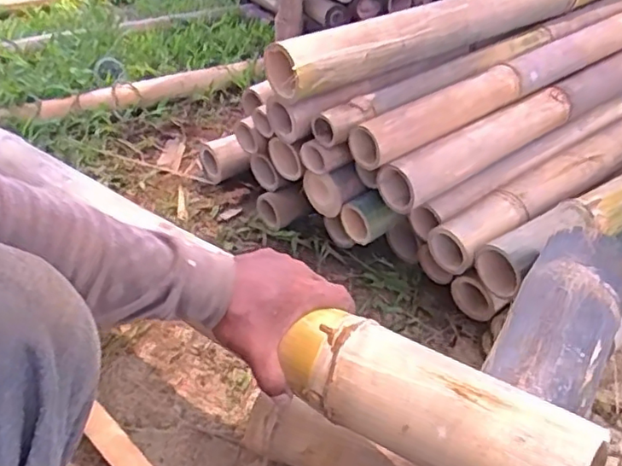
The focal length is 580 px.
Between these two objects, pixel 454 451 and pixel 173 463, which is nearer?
pixel 454 451

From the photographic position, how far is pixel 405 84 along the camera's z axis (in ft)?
2.619

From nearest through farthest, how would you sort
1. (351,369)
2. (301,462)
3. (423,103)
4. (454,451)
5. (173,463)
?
(454,451), (351,369), (301,462), (173,463), (423,103)

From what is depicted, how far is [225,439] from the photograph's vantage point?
667 millimetres

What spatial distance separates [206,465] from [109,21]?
1419 mm

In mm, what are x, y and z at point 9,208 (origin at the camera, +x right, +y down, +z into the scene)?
(-195, -17, 393)

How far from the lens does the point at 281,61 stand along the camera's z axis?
2.298 feet

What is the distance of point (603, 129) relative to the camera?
95.2 cm

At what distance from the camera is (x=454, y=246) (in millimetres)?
722

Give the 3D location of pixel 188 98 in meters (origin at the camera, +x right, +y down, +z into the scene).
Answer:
(-0.277, -0.307, 1.329)

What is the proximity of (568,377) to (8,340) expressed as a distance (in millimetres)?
422

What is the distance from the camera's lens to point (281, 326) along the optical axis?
1.644 ft

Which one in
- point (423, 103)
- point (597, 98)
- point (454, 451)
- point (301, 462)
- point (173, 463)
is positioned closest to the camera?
point (454, 451)

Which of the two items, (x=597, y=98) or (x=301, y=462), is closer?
(x=301, y=462)

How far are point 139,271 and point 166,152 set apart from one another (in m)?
0.771

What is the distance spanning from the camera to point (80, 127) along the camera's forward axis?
1.203 meters

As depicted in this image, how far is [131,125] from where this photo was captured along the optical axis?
124.6cm

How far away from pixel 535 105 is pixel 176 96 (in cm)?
81.3

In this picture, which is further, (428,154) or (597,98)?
(597,98)

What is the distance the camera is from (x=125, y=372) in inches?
30.02

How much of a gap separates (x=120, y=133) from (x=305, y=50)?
65.8cm

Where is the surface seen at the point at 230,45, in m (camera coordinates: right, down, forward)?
(-0.227, -0.538, 1.657)

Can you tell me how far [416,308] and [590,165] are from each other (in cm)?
34.9
